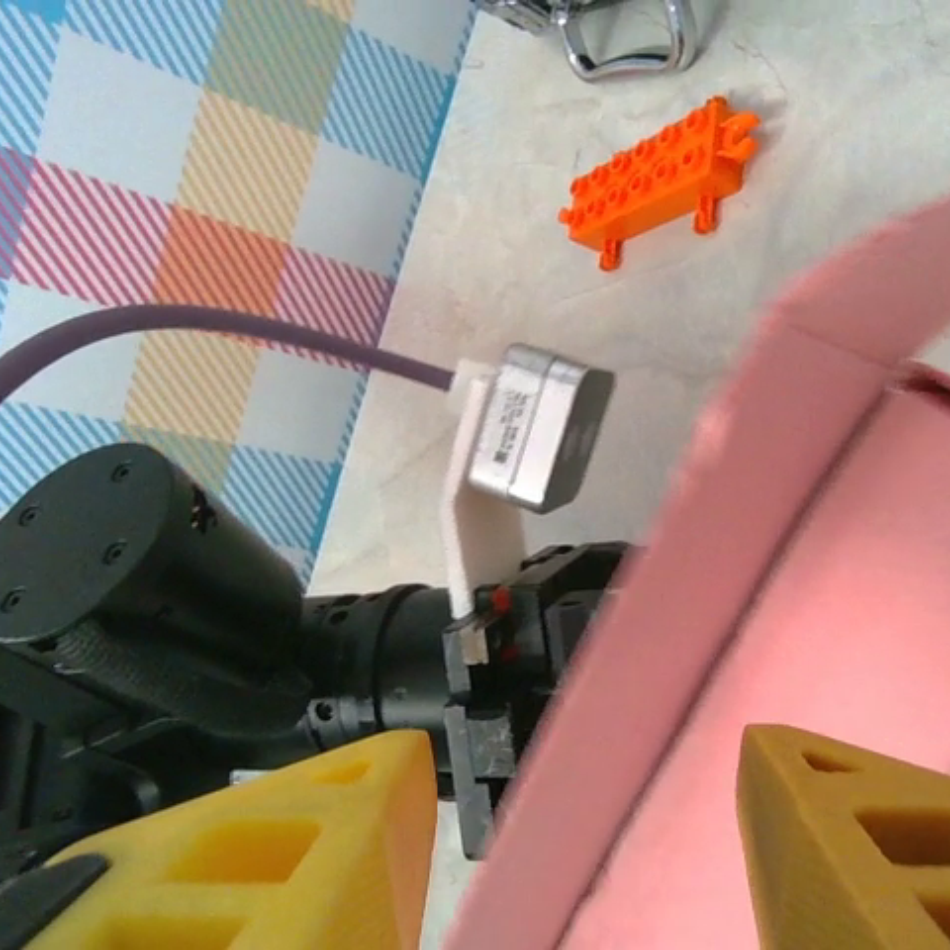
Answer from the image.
[request] Is the gripper's left side, from the camera's view, the side facing the small orange toy brick @ (x=683, y=169)?
[reply] no
[request] Which side of the photo is the pink paper box @ (x=903, y=569) on, left or right?
[reply] right
